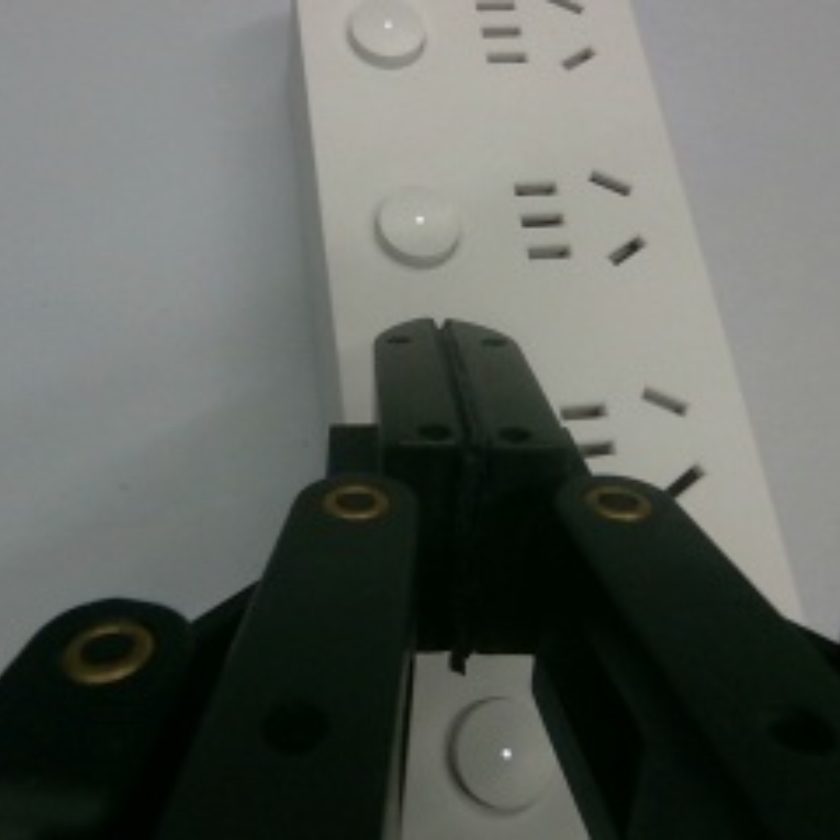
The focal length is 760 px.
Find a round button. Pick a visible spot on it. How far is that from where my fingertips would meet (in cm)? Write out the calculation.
Where the fingertips would meet: pixel (453, 433), depth ≈ 11.2 cm
Round button: pixel (383, 43), depth ≈ 14.4 cm
Forward = object depth - fingertip depth = 14.4 - 11.2 = 3.2 cm
Right of the fingertips ≈ -1.0 cm
Down from the fingertips ≈ -7.4 cm
Straight-line distance = sqrt(forward^2 + right^2 + down^2) = sqrt(3.2^2 + (-1.0)^2 + (-7.4)^2) = 8.1 cm
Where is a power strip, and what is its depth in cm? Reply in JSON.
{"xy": [502, 218], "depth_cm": 13.6}
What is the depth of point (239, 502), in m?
0.145
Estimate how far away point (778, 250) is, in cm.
17.6
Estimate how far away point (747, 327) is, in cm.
16.9
